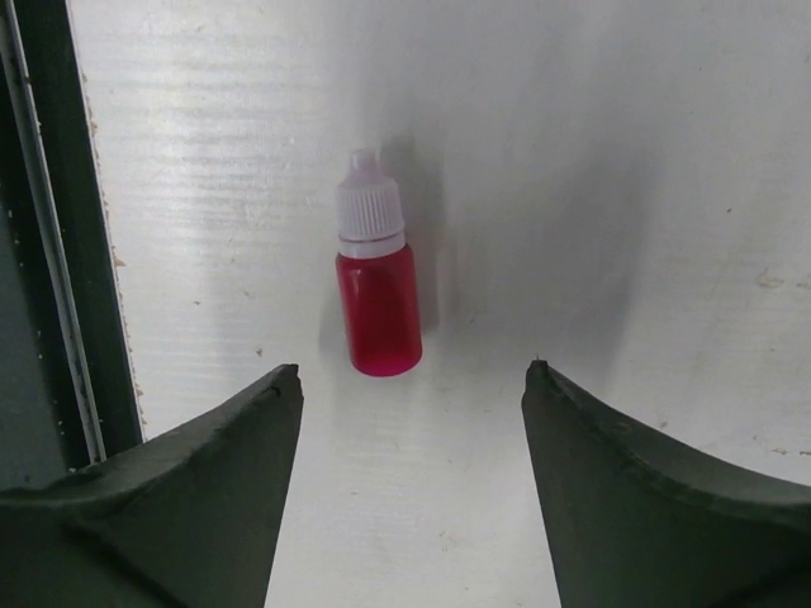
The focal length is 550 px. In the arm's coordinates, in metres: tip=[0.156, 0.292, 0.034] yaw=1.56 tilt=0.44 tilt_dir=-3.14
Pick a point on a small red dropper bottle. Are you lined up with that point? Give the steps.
Small red dropper bottle: at (376, 266)
Going straight down, the gripper lands at: (412, 372)
Offset right in the image ≈ -0.008 m
Offset up in the image ≈ 0.032 m
Image right, in the arm's axes = (cos(yaw), sin(yaw)) = (cos(1.56), sin(1.56)) = (0.011, 1.000)
Image up, in the arm's axes = (-sin(yaw), cos(yaw)) = (-1.000, 0.011)
Move = offset right * image right + offset up * image up = -0.008 * (0.011, 1.000) + 0.032 * (-1.000, 0.011) = (-0.032, -0.008) m
Target = tip + move = (0.156, 0.292) + (-0.032, -0.008) = (0.124, 0.284) m
Distance to move = sqrt((-0.032)^2 + (-0.008)^2) = 0.033 m
Lined up (within 0.02 m)? 0.033 >= 0.02, so no
